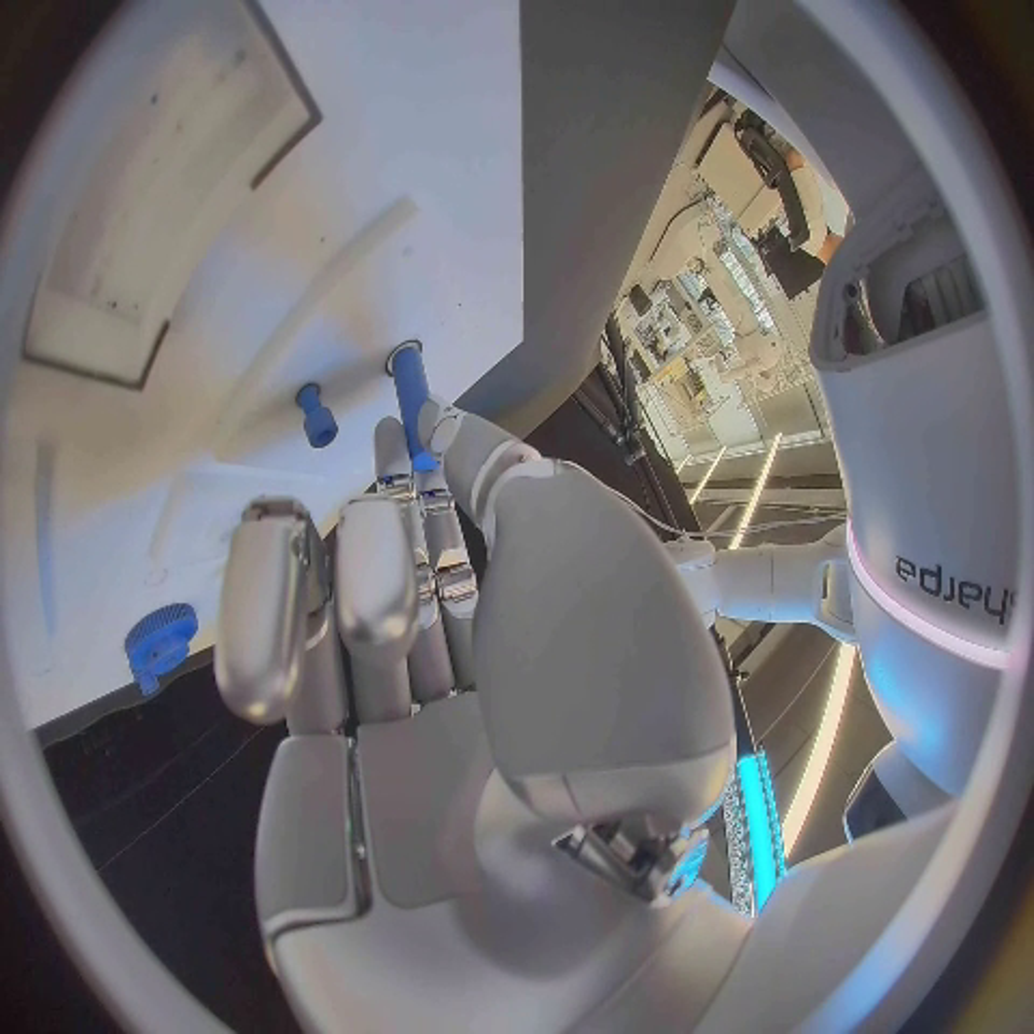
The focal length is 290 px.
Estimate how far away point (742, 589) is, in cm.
33.5
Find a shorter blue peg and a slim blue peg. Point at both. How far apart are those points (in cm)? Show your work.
Shorter blue peg: at (317, 412), depth ≈ 10.4 cm
Slim blue peg: at (408, 399), depth ≈ 13.1 cm
Gap across the image ≈ 3.3 cm
Depth gap = 13.1 − 10.4 = 2.7 cm
Distance = √(gap across the image² + depth gap²) = √(3.3² + 2.7²) = 4.3 cm
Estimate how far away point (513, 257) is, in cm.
14.2
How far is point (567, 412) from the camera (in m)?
0.68
